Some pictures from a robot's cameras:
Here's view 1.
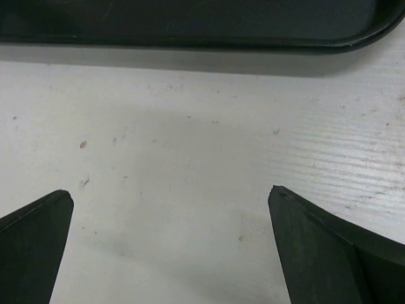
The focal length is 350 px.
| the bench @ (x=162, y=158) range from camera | 21.8 centimetres |
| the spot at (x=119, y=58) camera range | 24.6 centimetres |
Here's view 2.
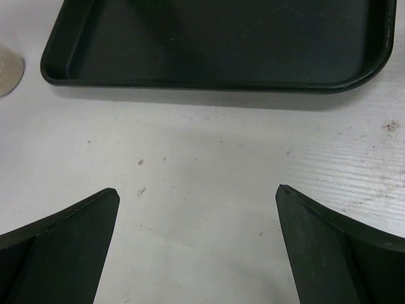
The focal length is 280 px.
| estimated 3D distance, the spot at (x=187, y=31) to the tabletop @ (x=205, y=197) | 16.9 centimetres |
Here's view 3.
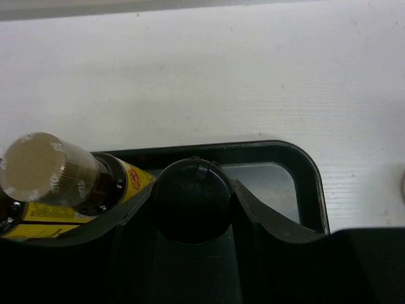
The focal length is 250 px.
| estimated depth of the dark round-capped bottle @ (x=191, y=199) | 12.0 centimetres |
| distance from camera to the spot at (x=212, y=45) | 28.3 centimetres |
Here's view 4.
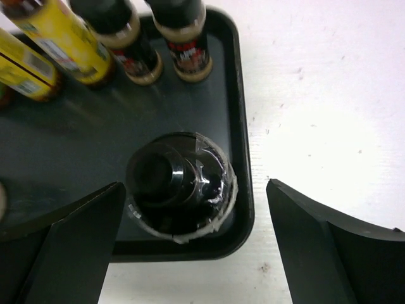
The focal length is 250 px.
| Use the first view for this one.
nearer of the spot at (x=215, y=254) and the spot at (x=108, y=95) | The spot at (x=215, y=254) |
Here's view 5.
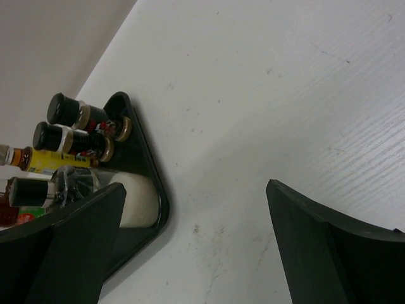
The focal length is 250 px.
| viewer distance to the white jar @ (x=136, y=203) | 26.6 centimetres |
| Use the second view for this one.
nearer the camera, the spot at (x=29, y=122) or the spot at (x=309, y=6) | The spot at (x=309, y=6) |
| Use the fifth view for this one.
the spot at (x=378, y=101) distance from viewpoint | 17.1 centimetres |
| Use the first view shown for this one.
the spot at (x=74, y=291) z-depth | 21.1 centimetres |
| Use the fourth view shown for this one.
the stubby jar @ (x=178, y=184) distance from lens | 10.6 centimetres |
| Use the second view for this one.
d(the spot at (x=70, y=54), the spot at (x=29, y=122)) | 9.5 centimetres |
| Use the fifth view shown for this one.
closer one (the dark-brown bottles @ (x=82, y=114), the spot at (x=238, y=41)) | The spot at (x=238, y=41) |
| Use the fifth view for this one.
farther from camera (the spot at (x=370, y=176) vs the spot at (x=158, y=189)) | The spot at (x=158, y=189) |
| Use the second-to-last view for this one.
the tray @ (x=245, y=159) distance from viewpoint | 22.0 centimetres |
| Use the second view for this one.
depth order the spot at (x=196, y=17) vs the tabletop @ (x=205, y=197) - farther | The spot at (x=196, y=17) |
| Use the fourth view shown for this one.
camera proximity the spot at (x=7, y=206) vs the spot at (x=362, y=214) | The spot at (x=362, y=214) |
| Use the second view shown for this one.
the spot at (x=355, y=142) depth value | 19.4 centimetres |
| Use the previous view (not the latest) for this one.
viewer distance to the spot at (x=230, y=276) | 21.9 centimetres |
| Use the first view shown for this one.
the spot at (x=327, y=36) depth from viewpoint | 20.6 centimetres |
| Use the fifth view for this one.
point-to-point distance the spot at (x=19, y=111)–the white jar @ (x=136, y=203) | 49.3 centimetres |
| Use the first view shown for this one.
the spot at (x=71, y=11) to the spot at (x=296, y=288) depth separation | 15.2 centimetres |
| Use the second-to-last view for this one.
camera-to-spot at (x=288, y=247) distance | 11.3 centimetres |
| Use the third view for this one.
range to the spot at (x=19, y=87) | 29.1 centimetres |
